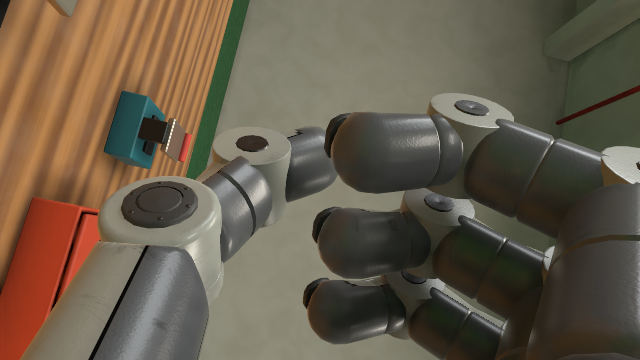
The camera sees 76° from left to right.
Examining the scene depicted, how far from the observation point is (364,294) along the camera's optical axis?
13.0 centimetres

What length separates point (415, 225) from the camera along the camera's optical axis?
0.378 feet

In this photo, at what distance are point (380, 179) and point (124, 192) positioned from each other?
64mm

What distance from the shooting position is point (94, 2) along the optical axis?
17.86 inches

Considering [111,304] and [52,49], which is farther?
[52,49]

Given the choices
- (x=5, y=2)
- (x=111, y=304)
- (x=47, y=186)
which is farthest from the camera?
(x=47, y=186)

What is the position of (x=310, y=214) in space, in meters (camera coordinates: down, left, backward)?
(0.428, 0.118, -5.111)

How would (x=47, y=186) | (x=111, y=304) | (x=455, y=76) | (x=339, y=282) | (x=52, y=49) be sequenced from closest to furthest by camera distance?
(x=111, y=304)
(x=339, y=282)
(x=52, y=49)
(x=47, y=186)
(x=455, y=76)

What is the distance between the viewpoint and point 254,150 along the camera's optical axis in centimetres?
13.1

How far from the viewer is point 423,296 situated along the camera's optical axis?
5.17 inches

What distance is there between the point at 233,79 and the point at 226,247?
5.426 meters

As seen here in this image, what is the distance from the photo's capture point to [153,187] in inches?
4.12

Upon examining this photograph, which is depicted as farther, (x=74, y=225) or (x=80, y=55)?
(x=80, y=55)

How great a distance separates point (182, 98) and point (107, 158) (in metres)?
0.312

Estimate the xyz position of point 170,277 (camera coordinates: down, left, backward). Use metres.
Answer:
(0.020, 0.031, -0.085)

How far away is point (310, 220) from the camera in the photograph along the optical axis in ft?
16.733

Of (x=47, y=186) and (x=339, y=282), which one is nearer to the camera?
(x=339, y=282)

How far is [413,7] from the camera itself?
18.691 ft

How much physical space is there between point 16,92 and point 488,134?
1.354 feet

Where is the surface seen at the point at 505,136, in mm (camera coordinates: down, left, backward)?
(-10, -43, -96)

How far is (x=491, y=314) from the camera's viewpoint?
203.30 inches

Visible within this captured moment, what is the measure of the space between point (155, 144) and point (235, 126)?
4654 mm

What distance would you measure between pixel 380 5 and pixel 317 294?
19.961ft
